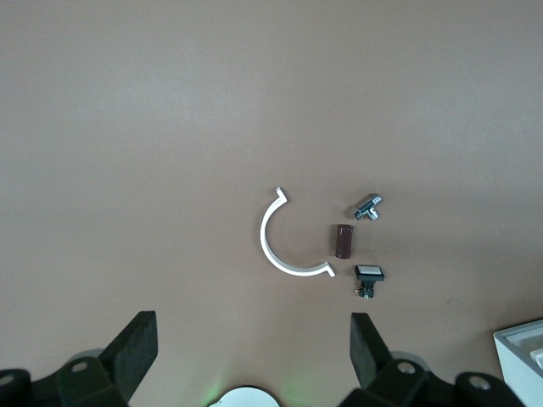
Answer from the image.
Quick one: depth of pixel <367, 158>, in centimeters? Answer in a sentence.
It's roughly 60.5 cm from the lens.
Estimate depth: pixel <362, 320>. I need it in centimeters. Tell me briefly.
Roughly 13.9 cm.
Camera-to-pixel <6, 109> range, in centimeters? Tell me briefly.
61.2 cm.
So how far away from us is pixel <26, 203> in this picture, in centimeters? Tell me briefly.
Depth: 64.9 cm.
Camera-to-pixel <36, 219> range, in centimeters? Tell me briefly.
Estimated at 65.5 cm.
Find the depth of pixel <182, 198>. I need it in centimeters. Answer in a sentence.
It's roughly 63.4 cm from the lens.
How far does the camera sit from pixel <83, 216>, in centimeters? Tell me briefly.
Estimated at 65.0 cm.
